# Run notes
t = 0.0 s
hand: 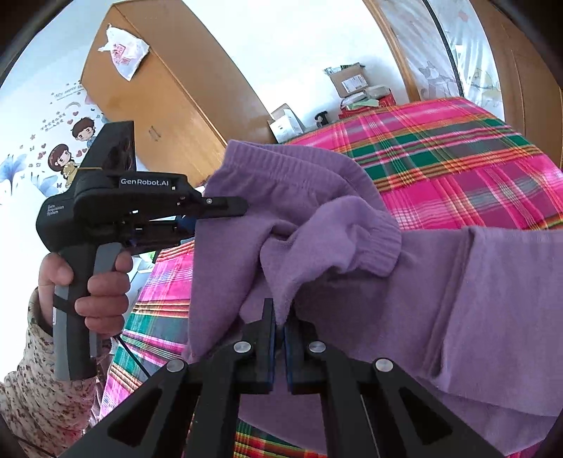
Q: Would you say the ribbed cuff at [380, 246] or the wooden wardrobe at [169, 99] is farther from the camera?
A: The wooden wardrobe
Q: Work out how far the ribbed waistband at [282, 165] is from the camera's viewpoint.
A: 16.7cm
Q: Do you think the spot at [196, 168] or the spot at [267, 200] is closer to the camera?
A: The spot at [267, 200]
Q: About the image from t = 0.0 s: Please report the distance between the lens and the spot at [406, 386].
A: 5.0cm
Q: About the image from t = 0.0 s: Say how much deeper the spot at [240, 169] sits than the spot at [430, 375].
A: 8.2cm
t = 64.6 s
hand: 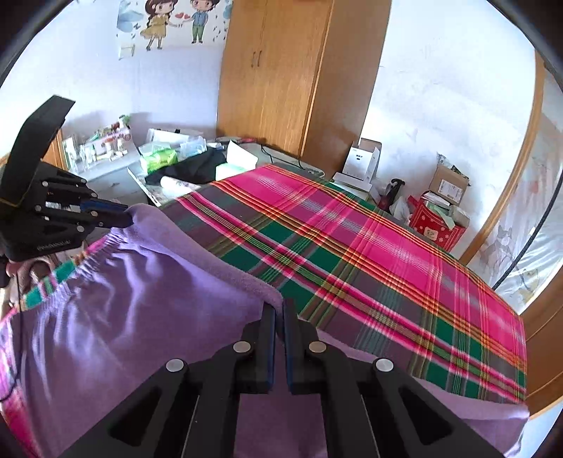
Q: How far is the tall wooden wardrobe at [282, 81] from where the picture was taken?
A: 80.4cm
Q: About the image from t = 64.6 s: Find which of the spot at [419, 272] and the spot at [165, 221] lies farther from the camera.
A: The spot at [419, 272]
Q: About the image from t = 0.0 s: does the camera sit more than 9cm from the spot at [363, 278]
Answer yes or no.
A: Yes
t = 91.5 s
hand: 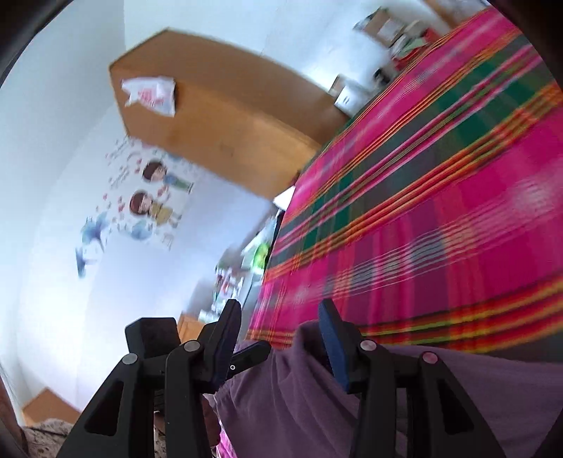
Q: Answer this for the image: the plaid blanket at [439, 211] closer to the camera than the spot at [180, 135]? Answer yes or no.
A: Yes
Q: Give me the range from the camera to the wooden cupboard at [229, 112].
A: 95.1cm
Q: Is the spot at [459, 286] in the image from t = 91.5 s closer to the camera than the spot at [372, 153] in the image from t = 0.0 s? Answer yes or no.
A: Yes
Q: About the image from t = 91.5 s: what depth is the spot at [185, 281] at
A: 144.6cm
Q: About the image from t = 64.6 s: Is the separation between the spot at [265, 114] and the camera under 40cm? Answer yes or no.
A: No
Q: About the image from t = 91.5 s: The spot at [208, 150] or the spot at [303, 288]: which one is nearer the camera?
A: The spot at [303, 288]
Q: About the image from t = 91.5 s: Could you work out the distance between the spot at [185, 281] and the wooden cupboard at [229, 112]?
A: 114.5cm
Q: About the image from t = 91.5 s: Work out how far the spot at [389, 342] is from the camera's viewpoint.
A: 12.3cm
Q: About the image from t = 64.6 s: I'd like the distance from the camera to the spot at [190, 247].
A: 18.1cm
